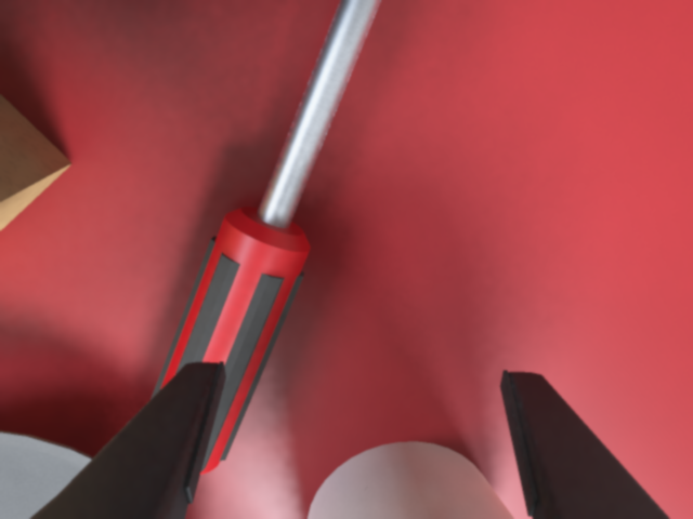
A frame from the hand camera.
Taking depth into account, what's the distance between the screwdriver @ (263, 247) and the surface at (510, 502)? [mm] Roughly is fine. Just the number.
127
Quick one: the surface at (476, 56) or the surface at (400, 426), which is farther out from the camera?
surface at (400, 426)
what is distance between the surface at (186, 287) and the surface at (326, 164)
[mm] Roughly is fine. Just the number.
51
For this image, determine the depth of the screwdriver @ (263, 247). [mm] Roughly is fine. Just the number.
146
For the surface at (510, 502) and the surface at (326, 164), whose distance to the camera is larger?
surface at (510, 502)
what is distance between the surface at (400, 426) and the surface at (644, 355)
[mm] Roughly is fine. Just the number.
79
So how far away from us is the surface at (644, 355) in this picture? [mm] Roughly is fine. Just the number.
194
